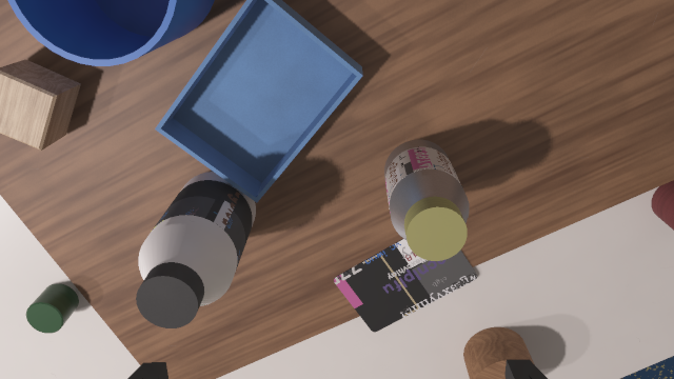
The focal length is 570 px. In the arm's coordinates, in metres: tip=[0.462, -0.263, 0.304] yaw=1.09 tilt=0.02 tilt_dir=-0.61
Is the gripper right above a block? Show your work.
Block: at (35, 103)
Going straight down, the gripper lands at: (345, 90)
Gap right in the image ~ -0.174 m
Gap up in the image ~ 0.004 m
Image right, in the arm's axes = (cos(yaw), sin(yaw)) = (cos(1.09), sin(1.09)) = (0.462, 0.887)
Image up, in the arm's axes = (-sin(yaw), cos(yaw)) = (-0.887, 0.462)
Move = gap right * image right + gap up * image up = -0.174 * (0.462, 0.887) + 0.004 * (-0.887, 0.462) = (-0.084, -0.152) m
Goal = tip + move = (0.462, -0.263) + (-0.084, -0.152) = (0.378, -0.415) m
Distance to move = sqrt((-0.084)**2 + (-0.152)**2) = 0.174 m
Lined up (within 0.02 m)? 0.174 >= 0.02, so no
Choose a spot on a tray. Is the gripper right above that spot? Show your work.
Tray: at (259, 96)
Going straight down, the gripper lands at: (345, 90)
Gap right in the image ~ -0.052 m
Gap up in the image ~ -0.002 m
Image right, in the arm's axes = (cos(yaw), sin(yaw)) = (cos(1.09), sin(1.09)) = (0.462, 0.887)
Image up, in the arm's axes = (-sin(yaw), cos(yaw)) = (-0.887, 0.462)
Move = gap right * image right + gap up * image up = -0.052 * (0.462, 0.887) + (-0.002) * (-0.887, 0.462) = (-0.022, -0.047) m
Goal = tip + move = (0.462, -0.263) + (-0.022, -0.047) = (0.440, -0.310) m
Distance to move = sqrt((-0.022)**2 + (-0.047)**2) = 0.052 m
Lined up (within 0.02 m)? 0.052 >= 0.02, so no
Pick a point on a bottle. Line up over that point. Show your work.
Bottle: at (427, 200)
Going straight down, the gripper lands at: (345, 90)
Gap right in the image ~ 0.040 m
Gap up in the image ~ -0.039 m
Image right, in the arm's axes = (cos(yaw), sin(yaw)) = (cos(1.09), sin(1.09)) = (0.462, 0.887)
Image up, in the arm's axes = (-sin(yaw), cos(yaw)) = (-0.887, 0.462)
Move = gap right * image right + gap up * image up = 0.040 * (0.462, 0.887) + (-0.039) * (-0.887, 0.462) = (0.053, 0.017) m
Goal = tip + move = (0.462, -0.263) + (0.053, 0.017) = (0.515, -0.246) m
Distance to move = sqrt(0.053**2 + 0.017**2) = 0.056 m
Lined up before moving (within 0.02 m)? 0.056 >= 0.02, so no
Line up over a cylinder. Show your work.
Cylinder: at (493, 353)
Going straight down, the gripper lands at: (345, 90)
Gap right in the image ~ 0.097 m
Gap up in the image ~ -0.177 m
Image right, in the arm's axes = (cos(yaw), sin(yaw)) = (cos(1.09), sin(1.09)) = (0.462, 0.887)
Image up, in the arm's axes = (-sin(yaw), cos(yaw)) = (-0.887, 0.462)
Move = gap right * image right + gap up * image up = 0.097 * (0.462, 0.887) + (-0.177) * (-0.887, 0.462) = (0.202, 0.004) m
Goal = tip + move = (0.462, -0.263) + (0.202, 0.004) = (0.664, -0.259) m
Distance to move = sqrt(0.202**2 + 0.004**2) = 0.202 m
Lined up before moving (within 0.02 m)? 0.202 >= 0.02, so no
